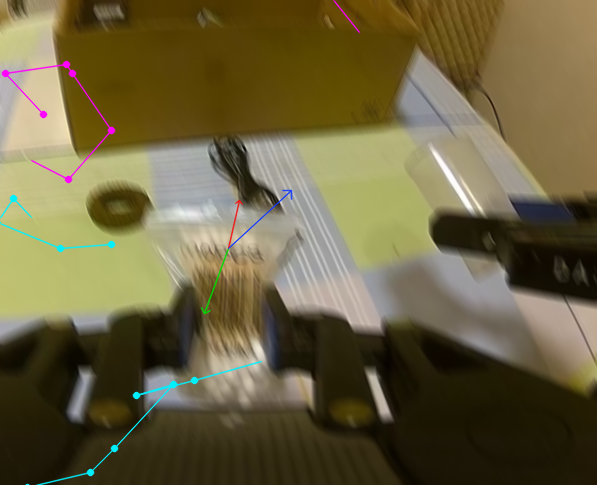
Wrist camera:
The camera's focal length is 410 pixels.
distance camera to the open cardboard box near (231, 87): 33.2 centimeters.
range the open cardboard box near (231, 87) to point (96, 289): 20.2 centimeters.
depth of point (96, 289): 27.1 centimeters.
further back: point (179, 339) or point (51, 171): Point (51, 171).
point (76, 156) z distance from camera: 33.0 centimeters.
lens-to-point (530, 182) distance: 47.1 centimeters.
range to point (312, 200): 36.7 centimeters.
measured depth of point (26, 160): 31.2 centimeters.
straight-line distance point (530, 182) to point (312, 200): 31.4 centimeters.
